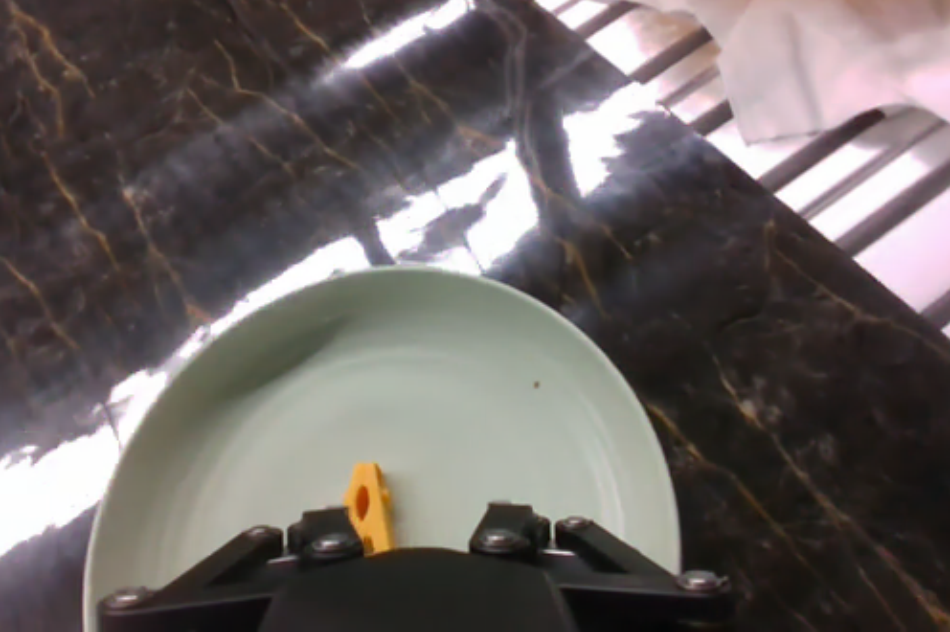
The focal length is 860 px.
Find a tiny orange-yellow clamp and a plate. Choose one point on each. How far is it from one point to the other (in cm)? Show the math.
Tiny orange-yellow clamp: at (368, 496), depth ~ 31.1 cm
Plate: at (410, 370), depth ~ 33.5 cm
Gap in the image plane ~ 4.5 cm
Depth gap = 33.5 - 31.1 = 2.4 cm
Distance = sqrt(gap in the image plane**2 + depth gap**2) = sqrt(4.5**2 + 2.4**2) = 5.1 cm
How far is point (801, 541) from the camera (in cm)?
28.3
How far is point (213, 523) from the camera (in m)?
0.322
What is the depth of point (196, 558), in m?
0.317
